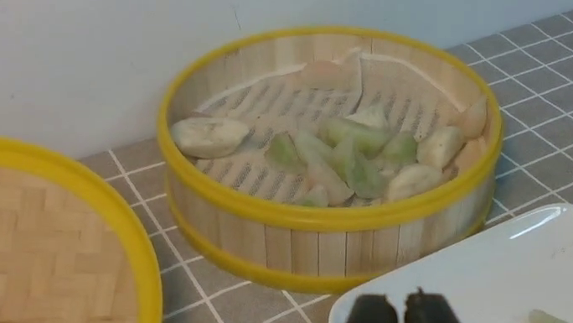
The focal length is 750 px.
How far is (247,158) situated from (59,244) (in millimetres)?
147

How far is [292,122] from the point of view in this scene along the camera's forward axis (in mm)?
606

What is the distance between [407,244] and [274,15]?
0.269 meters

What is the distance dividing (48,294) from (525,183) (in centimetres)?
36.6

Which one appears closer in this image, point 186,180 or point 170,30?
point 186,180

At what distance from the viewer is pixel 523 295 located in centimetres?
50.2

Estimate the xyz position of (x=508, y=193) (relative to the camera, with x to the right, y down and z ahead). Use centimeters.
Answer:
(18.0, 2.6, 59.7)

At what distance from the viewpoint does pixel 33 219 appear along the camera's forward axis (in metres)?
0.506

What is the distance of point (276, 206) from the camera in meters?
0.478

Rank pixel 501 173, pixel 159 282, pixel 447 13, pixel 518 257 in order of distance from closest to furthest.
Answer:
pixel 159 282 → pixel 518 257 → pixel 501 173 → pixel 447 13

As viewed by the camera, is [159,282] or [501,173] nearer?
[159,282]

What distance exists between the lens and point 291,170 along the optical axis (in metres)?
0.559

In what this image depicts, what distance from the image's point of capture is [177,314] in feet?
1.655

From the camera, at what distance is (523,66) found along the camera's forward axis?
2.482 feet

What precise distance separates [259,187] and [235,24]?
0.571 feet

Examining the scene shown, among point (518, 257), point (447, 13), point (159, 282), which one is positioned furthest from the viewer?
point (447, 13)

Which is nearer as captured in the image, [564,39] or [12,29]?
[12,29]

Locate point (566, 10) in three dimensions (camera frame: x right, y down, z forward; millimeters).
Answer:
(329, -179, 860)

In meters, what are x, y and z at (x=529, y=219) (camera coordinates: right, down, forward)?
(0.177, 0.042, 0.536)

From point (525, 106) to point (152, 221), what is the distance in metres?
0.358

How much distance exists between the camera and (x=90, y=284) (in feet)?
1.575

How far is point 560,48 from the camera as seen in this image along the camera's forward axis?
78.4 cm

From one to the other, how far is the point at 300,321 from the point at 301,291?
0.025m
